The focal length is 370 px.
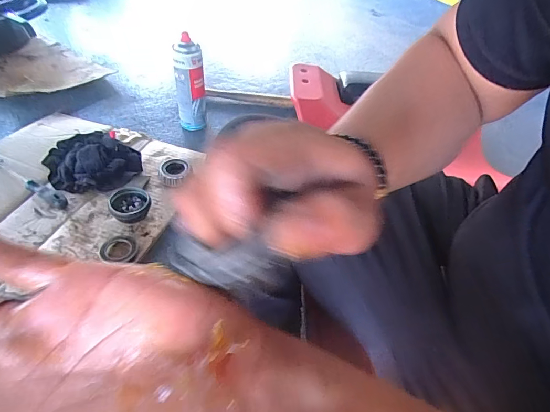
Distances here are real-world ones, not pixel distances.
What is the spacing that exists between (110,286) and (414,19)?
1.748m

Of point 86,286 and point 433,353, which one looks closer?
point 86,286

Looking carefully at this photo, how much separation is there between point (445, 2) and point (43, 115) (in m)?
1.726

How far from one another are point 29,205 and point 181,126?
14.67 inches

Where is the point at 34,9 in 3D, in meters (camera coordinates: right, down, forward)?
(-0.685, -0.561, 1.059)

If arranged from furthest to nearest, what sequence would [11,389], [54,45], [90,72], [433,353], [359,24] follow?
[359,24], [54,45], [90,72], [433,353], [11,389]

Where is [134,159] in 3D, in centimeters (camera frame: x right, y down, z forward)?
(-30.2, -10.1, 79.8)

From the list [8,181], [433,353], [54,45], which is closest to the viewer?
[433,353]

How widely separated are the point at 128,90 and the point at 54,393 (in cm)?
101.7

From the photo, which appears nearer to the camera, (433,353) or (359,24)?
(433,353)

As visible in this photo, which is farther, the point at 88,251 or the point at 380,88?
the point at 88,251

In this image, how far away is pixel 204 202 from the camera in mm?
146

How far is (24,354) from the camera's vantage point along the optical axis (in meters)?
0.133

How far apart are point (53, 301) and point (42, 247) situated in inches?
23.12

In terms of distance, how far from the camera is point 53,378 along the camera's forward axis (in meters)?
0.129

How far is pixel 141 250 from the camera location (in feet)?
2.126

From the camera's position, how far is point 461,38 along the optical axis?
31.2cm

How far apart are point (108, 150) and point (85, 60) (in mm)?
493

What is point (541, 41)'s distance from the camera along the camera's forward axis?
0.809 ft

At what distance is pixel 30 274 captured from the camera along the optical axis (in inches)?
5.80

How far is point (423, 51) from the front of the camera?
13.15 inches

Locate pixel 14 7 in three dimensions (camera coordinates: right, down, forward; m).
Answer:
(-0.712, -0.543, 1.014)

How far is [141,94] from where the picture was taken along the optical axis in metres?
1.000
